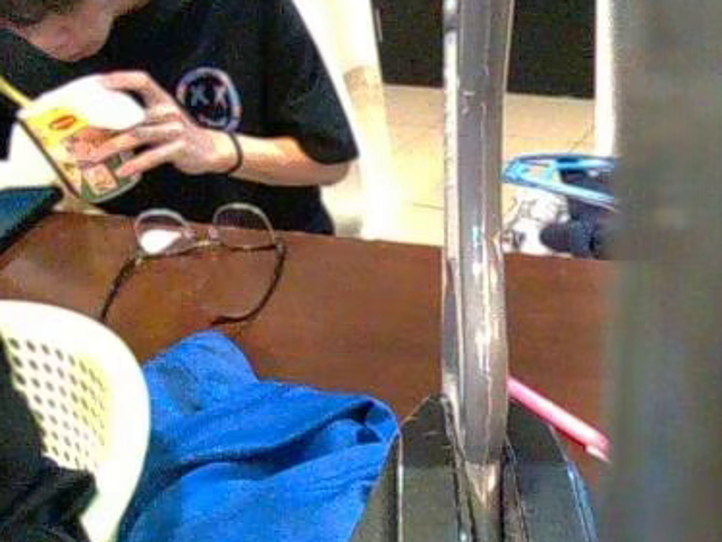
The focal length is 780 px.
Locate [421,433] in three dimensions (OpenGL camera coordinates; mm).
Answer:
(7, -18, -86)

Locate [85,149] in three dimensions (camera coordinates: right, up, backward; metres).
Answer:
(-0.242, 0.106, -0.708)

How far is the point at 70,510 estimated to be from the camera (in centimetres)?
28.5

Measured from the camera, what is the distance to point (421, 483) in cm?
7.9

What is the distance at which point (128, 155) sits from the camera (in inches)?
29.25

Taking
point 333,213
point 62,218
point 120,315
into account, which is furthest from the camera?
point 333,213

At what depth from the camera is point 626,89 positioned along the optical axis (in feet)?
0.18

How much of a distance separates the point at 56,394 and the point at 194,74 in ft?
1.76

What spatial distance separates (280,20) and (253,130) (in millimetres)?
125

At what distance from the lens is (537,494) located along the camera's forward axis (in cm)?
7.4

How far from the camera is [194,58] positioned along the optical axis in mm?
863

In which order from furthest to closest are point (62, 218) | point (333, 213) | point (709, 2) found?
point (333, 213) → point (62, 218) → point (709, 2)

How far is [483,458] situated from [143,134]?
710 millimetres

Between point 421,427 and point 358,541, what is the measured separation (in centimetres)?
1.6

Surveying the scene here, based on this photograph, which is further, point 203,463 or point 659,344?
point 203,463

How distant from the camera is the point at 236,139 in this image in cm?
87.1

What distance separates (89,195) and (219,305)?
23.2 cm

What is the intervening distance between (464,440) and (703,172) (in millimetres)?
41

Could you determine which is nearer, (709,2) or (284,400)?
(709,2)

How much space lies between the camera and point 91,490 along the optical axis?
0.30m

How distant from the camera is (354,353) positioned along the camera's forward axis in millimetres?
492

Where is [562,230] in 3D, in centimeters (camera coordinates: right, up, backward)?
(19.2, 3.8, -73.4)

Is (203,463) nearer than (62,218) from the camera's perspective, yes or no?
Yes
